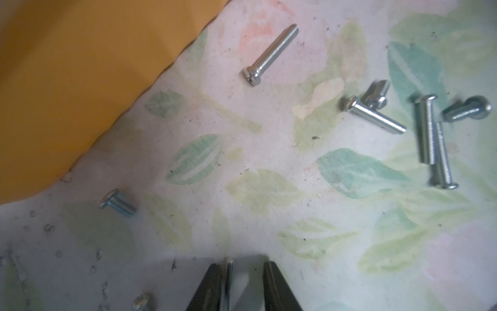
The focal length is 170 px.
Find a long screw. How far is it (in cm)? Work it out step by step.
Location: (252, 72)
Edges: (247, 80), (298, 31)
Apparent span = √((298 − 247)² + (80 − 31)²) = 71 px
Physical span ≈ 3.4 cm
Distance from the camera = focal length × physical span / apparent span = 170 × 3.4 / 71 = 8.1 cm
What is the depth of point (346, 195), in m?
0.09
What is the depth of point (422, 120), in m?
0.09
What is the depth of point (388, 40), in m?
0.09
